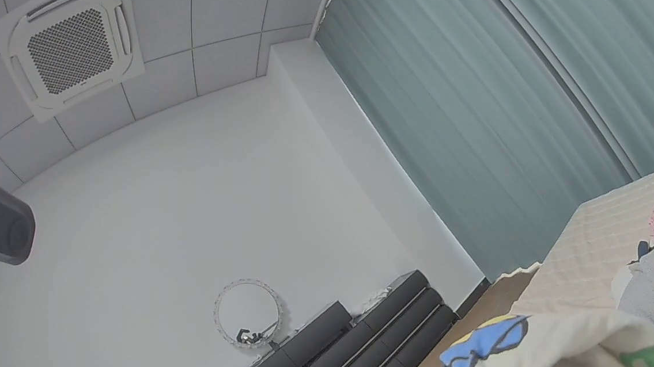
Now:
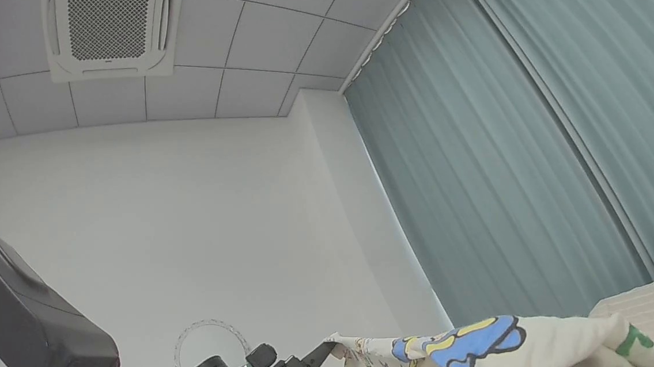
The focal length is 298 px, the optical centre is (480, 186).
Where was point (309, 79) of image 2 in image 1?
[277, 34]
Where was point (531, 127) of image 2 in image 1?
[497, 40]
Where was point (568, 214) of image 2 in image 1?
[545, 122]
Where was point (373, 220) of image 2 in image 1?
[367, 156]
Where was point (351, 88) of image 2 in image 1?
[321, 31]
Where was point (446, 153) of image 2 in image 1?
[422, 78]
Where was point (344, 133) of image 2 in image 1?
[324, 77]
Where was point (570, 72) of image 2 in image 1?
out of view
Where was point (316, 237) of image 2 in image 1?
[317, 182]
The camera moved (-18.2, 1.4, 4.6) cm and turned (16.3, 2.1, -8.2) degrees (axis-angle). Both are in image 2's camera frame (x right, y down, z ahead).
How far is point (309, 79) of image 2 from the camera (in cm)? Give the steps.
In image 1: (277, 34)
Lens distortion: too large to triangulate
Depth ≈ 238.0 cm
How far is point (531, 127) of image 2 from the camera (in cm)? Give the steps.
In image 1: (497, 40)
Lens distortion: too large to triangulate
Depth ≈ 174.7 cm
